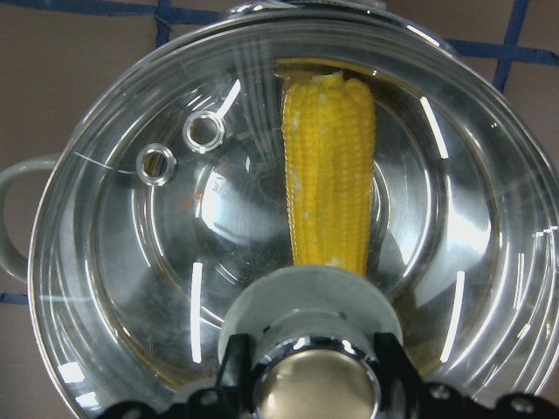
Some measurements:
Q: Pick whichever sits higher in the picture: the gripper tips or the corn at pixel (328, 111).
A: the corn at pixel (328, 111)
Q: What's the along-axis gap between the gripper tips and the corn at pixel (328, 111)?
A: 5.5 cm
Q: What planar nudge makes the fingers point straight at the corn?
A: right by 1.2 cm; up by 10.1 cm
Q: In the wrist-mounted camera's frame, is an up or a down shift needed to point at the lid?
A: up
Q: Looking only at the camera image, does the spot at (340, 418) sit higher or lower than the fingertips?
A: lower
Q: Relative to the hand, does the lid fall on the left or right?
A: left
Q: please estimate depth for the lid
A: 26.6 cm
